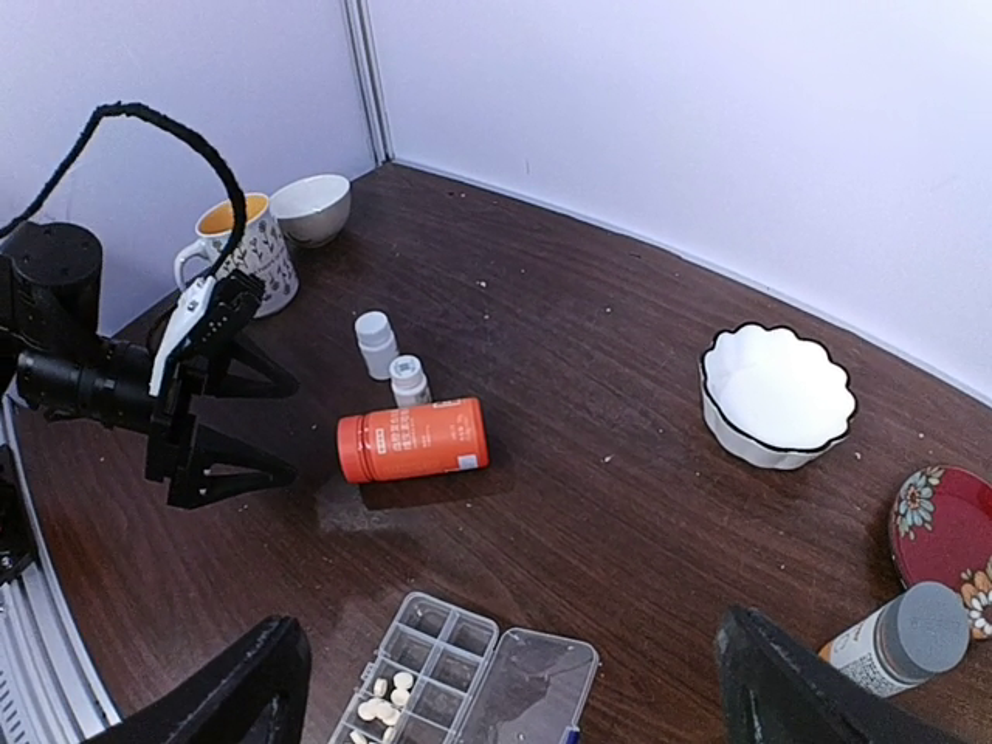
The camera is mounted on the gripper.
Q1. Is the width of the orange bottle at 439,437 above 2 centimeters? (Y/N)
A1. Y

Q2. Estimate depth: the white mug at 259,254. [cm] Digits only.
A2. 50.1

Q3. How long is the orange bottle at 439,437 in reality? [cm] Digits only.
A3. 10.7

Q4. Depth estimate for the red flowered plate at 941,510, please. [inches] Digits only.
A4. 12.6

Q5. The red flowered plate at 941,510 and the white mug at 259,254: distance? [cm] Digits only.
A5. 68.7

